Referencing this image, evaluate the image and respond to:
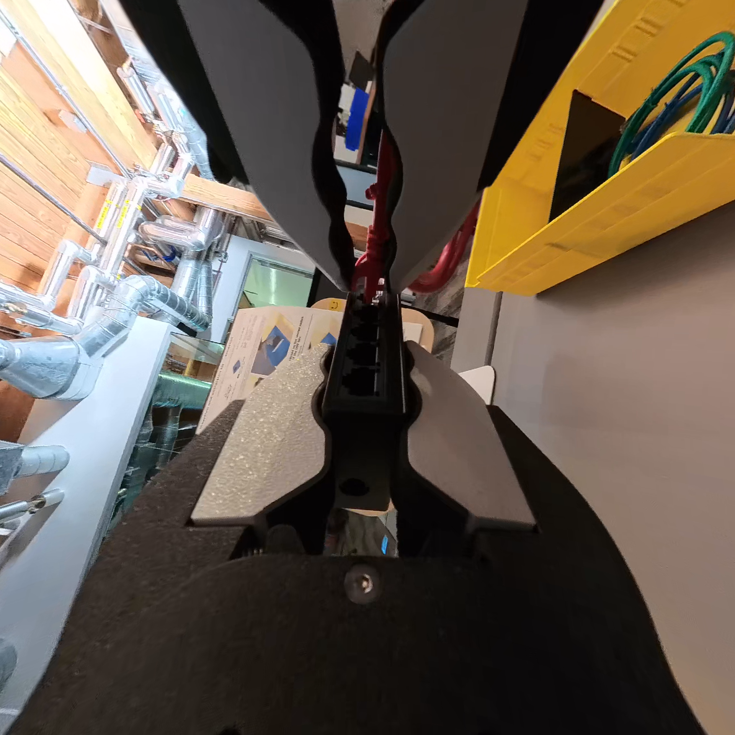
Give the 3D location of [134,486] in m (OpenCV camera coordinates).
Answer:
(-2.477, 1.262, 3.274)

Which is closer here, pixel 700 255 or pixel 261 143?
pixel 261 143

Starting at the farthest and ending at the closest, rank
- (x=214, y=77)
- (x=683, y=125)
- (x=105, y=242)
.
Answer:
(x=105, y=242) > (x=683, y=125) > (x=214, y=77)

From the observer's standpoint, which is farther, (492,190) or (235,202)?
(235,202)

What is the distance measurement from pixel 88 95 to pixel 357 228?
207.9 centimetres

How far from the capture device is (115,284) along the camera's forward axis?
2.496m

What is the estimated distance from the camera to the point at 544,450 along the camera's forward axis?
37.7 centimetres

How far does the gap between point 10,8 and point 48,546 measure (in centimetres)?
334.7

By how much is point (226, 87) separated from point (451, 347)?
8.891 feet

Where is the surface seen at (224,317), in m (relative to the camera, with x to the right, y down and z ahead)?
(-1.864, -0.653, 4.032)

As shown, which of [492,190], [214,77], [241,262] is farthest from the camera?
[241,262]

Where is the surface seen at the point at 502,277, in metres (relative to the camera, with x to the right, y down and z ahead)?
(0.184, -0.123, 0.422)

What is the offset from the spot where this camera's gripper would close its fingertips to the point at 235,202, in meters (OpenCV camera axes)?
(-1.259, -1.562, 2.794)

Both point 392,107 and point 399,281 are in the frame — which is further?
point 399,281

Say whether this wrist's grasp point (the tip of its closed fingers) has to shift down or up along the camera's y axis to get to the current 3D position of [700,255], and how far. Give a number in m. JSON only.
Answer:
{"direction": "up", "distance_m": 0.087}

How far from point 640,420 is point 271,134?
0.348 m

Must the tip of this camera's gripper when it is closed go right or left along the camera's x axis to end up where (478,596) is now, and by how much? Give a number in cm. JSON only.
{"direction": "right", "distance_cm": 1.8}

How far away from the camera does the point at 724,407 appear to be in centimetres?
22.1

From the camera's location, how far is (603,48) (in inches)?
12.61

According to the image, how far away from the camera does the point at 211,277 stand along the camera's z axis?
364.5 centimetres

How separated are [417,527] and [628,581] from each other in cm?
4.0

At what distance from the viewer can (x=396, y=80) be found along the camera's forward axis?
6.7 centimetres

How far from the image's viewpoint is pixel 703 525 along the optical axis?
21.5 centimetres

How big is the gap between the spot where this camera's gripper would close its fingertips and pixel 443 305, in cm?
320.6

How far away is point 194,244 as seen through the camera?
3.048m

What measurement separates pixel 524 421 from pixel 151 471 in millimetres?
4684

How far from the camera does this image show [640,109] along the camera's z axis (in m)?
0.324
